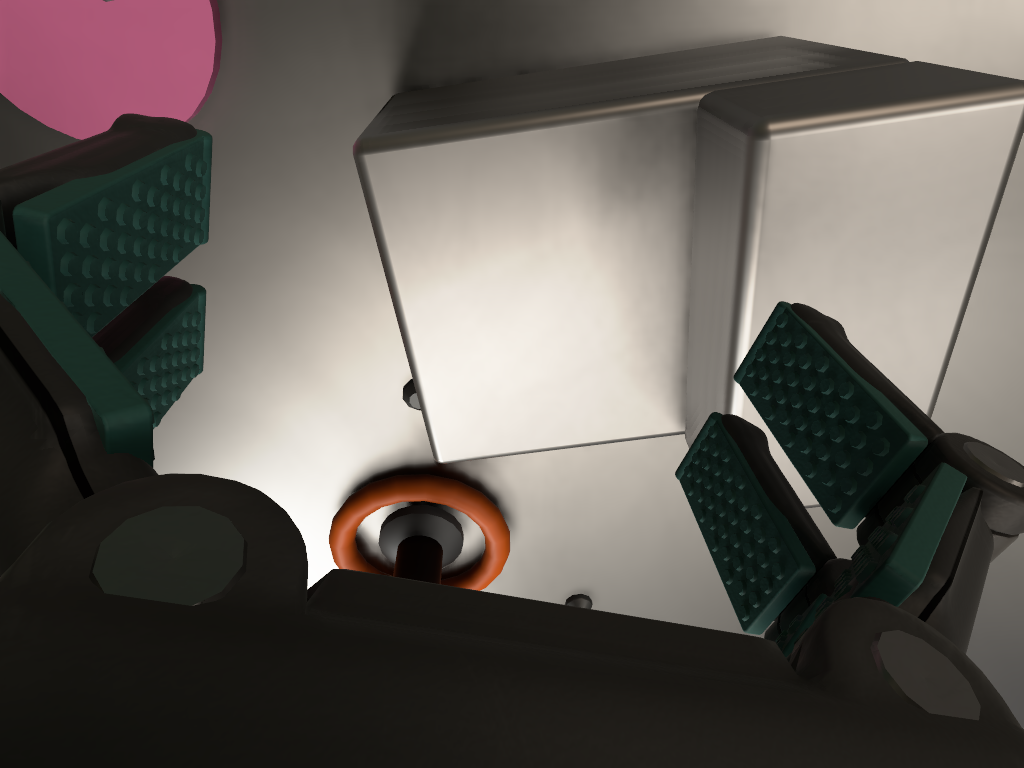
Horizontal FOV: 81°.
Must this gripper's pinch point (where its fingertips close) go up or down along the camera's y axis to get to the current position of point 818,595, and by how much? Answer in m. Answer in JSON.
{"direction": "down", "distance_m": 0.047}

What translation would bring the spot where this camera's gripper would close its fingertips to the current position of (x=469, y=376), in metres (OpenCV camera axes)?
(-0.012, 0.008, 0.114)

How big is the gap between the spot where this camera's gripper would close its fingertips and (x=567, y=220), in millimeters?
95

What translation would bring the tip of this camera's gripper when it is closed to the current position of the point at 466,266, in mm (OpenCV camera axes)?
(-11, -31, 88)

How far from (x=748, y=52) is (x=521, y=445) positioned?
18.2cm

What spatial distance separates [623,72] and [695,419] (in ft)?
0.453

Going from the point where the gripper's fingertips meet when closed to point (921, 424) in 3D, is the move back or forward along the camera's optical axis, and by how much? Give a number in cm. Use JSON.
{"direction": "back", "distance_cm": 3.3}

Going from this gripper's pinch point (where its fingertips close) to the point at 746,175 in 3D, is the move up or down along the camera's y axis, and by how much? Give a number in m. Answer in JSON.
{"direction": "up", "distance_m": 0.043}

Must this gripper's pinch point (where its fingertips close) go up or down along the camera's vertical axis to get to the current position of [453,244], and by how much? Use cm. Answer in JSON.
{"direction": "up", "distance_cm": 3.8}

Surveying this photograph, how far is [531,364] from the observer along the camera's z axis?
240mm

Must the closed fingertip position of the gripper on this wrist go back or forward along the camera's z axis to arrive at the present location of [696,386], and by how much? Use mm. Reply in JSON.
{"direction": "forward", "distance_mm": 100}

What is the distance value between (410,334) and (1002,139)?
7.27 inches

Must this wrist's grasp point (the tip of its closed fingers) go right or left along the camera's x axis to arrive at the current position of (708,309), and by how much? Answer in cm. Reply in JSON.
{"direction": "right", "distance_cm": 7.1}

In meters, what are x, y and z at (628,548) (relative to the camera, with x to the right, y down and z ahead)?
(0.087, 0.123, 0.451)

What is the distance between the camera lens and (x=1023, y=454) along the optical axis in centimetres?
41.2

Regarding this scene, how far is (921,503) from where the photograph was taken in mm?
74

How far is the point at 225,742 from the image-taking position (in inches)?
1.10

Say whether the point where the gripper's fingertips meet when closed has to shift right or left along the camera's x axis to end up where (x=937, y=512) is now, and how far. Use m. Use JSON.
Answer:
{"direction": "right", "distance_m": 0.057}

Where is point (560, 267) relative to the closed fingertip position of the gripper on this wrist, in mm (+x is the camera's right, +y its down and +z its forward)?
(23, -31, 89)

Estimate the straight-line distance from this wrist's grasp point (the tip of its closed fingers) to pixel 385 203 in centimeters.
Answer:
9.7
